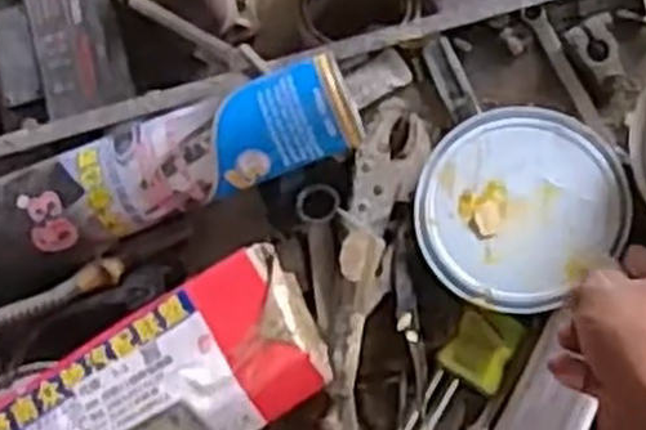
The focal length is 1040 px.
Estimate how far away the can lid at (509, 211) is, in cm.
68.9
